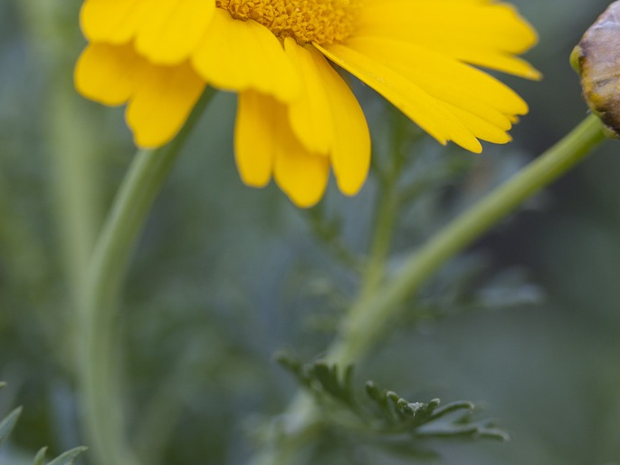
Range to the small leaf cluster at (386, 412)? Answer in cm. -> 14 centimeters
